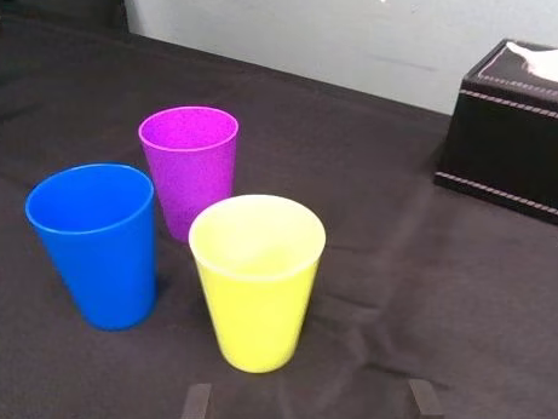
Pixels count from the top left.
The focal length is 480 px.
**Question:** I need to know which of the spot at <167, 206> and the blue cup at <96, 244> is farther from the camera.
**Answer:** the spot at <167, 206>

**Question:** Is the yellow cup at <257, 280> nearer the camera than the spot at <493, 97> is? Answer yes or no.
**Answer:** yes

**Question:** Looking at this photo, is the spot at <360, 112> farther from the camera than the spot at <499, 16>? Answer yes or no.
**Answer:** no

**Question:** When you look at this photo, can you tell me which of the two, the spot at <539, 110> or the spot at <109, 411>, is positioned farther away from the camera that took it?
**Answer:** the spot at <539, 110>

